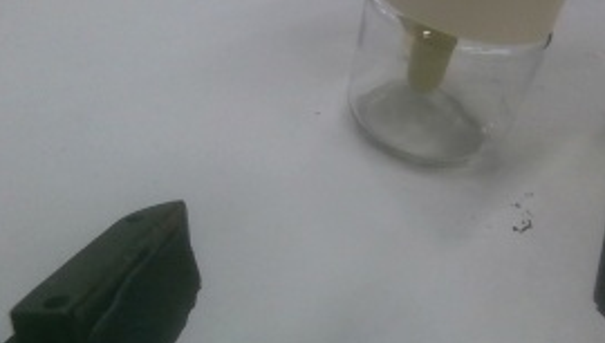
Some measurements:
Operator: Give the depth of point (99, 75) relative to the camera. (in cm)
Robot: about 25.8 cm
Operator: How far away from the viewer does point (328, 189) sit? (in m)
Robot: about 0.215 m
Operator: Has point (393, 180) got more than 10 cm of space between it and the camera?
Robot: yes
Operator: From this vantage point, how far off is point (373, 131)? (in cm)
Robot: about 23.3 cm
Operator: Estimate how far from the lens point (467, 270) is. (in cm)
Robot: about 19.0 cm
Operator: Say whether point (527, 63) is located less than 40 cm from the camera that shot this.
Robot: yes
